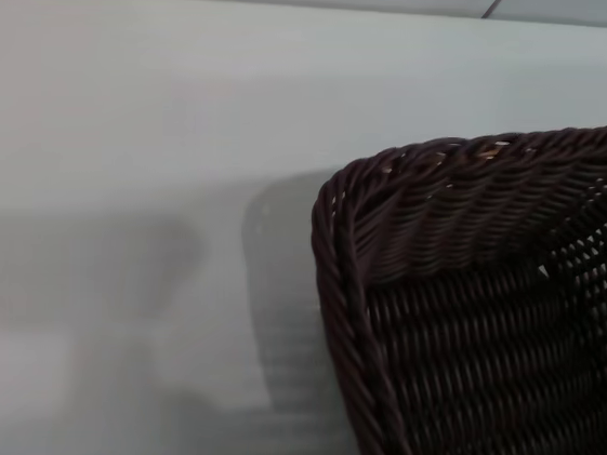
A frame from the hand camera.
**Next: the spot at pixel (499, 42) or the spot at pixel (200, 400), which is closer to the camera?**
the spot at pixel (200, 400)

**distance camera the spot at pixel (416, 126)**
407 millimeters

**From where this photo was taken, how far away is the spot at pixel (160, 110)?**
357 millimeters

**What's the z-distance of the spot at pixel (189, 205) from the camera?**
338 millimeters

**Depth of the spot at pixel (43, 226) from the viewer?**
310 millimeters

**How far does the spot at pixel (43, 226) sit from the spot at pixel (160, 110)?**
90 millimeters

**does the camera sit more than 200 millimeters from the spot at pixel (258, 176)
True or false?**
true

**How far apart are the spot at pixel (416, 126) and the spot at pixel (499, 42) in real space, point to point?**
109 millimeters

